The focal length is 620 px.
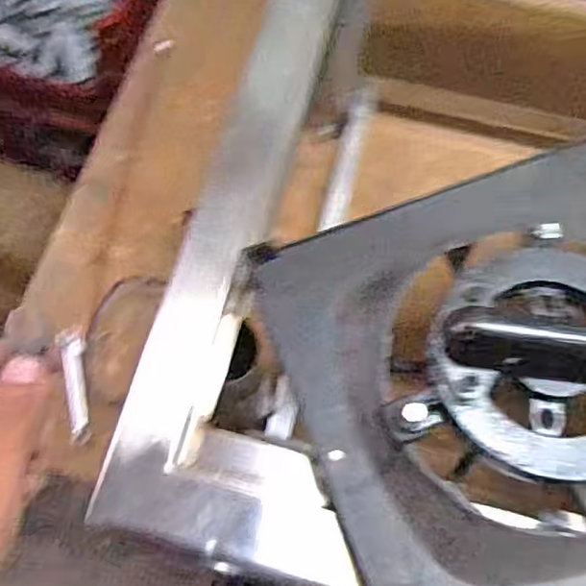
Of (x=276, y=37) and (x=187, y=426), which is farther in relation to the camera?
(x=276, y=37)

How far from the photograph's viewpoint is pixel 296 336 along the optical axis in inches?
16.23

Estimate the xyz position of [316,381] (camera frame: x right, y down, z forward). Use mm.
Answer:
(15, 58, 406)

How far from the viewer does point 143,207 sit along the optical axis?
78.1 cm

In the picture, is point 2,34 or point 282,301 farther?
point 2,34

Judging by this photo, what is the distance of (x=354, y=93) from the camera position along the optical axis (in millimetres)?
765

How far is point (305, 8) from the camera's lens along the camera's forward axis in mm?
525

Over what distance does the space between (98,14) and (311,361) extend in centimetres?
102.4

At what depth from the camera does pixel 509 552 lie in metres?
0.354

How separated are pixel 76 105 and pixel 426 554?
1.144 m

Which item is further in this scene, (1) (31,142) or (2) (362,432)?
(1) (31,142)

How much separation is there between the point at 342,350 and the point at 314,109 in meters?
0.431

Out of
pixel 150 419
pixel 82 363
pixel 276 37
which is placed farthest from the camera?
pixel 82 363

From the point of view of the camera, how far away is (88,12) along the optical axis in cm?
116.1

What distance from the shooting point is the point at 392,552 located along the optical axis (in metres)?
0.355

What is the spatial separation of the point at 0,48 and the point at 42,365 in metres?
1.092

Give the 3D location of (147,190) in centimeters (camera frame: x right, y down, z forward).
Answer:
(-18.6, -13.1, 79.3)

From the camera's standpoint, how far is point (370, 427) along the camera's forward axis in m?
0.372

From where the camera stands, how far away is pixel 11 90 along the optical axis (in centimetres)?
122.9

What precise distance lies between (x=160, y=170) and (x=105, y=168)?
0.073 meters

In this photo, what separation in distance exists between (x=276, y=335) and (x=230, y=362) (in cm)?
4.3

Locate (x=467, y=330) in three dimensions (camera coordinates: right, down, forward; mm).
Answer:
(90, 20, 322)

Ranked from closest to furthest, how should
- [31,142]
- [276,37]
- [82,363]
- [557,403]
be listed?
1. [557,403]
2. [276,37]
3. [82,363]
4. [31,142]
